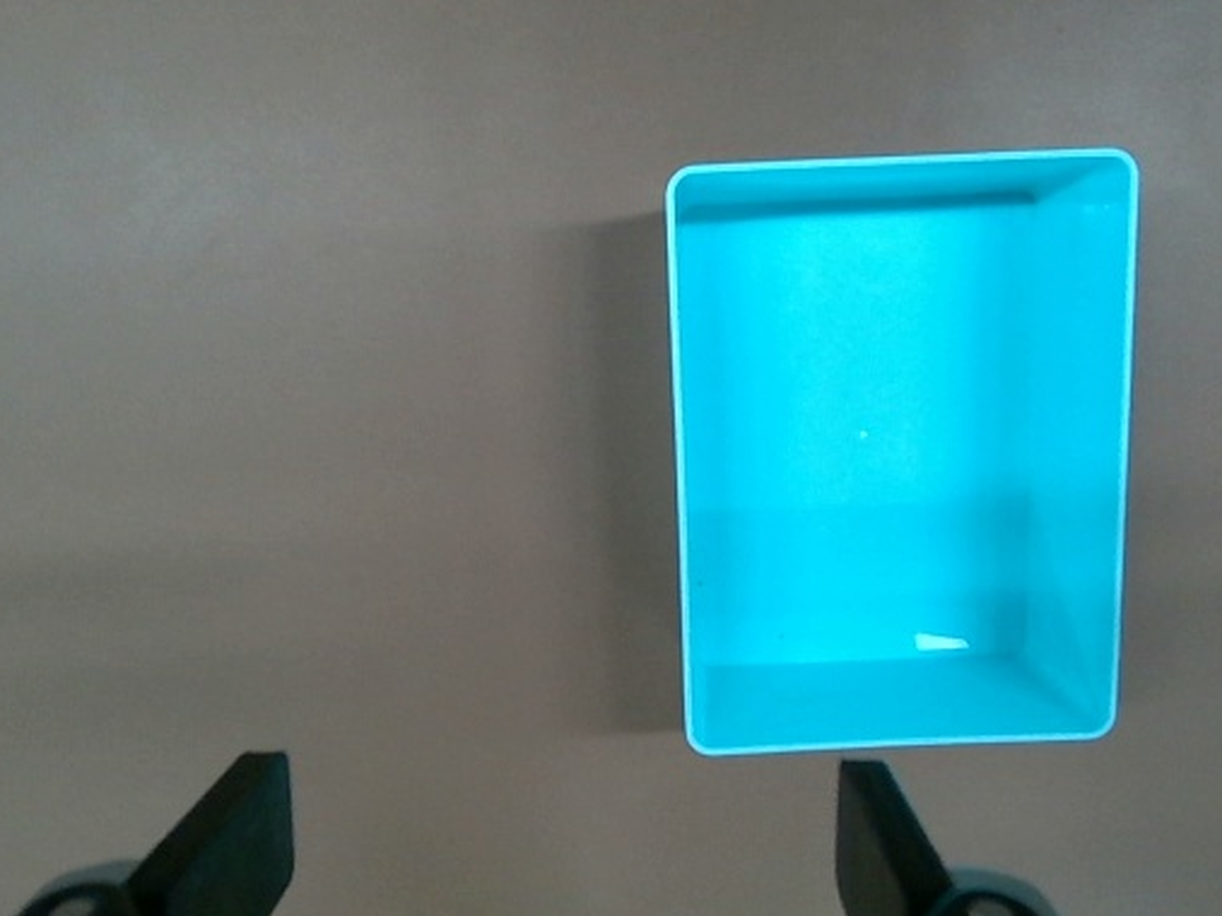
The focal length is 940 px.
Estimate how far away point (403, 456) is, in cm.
59.1
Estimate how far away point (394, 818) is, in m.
0.625
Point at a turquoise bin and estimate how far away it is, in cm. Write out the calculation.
Location: (905, 329)
Edges: (678, 460), (1126, 443)
Size in pixels = sqrt((1126 - 678)^2 + (460 - 443)^2) = 448 px
Physical size ≈ 25.2 cm
Distance from the camera = focal length * physical size / size in pixels = 940 * 25.2 / 448 = 52.9 cm
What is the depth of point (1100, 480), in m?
0.512
